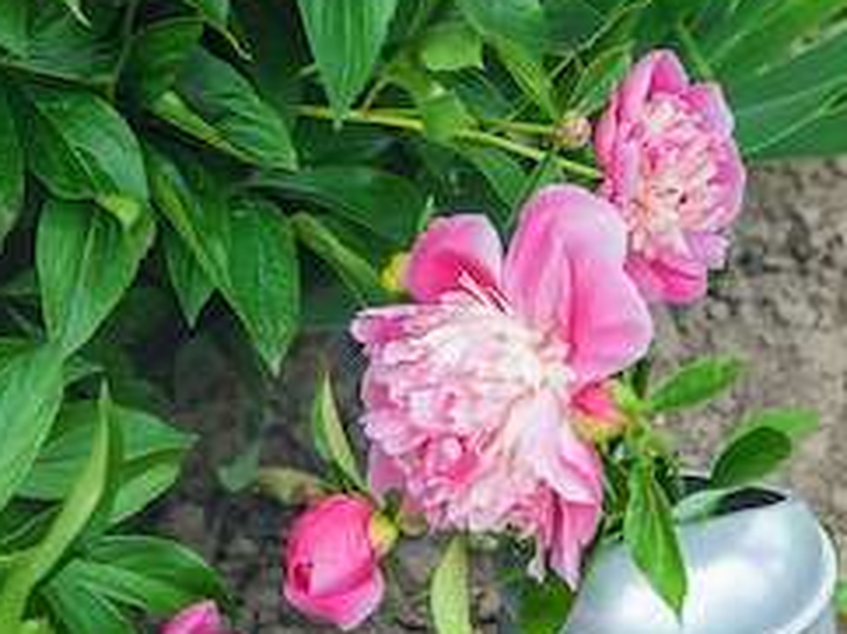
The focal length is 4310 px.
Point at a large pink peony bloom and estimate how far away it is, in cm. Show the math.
Position in the image: (502, 373)
Endpoints: (467, 530), (551, 187)
Size in the image = sqrt((551 - 467)**2 + (530 - 187)**2) = 353 px
Real size ~ 11.7 cm
Distance = focal length * real size / size in the image = 4310 * 11.7 / 353 = 142.9 cm
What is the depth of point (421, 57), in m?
1.528
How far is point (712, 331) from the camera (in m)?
1.986
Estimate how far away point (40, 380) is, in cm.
141.7
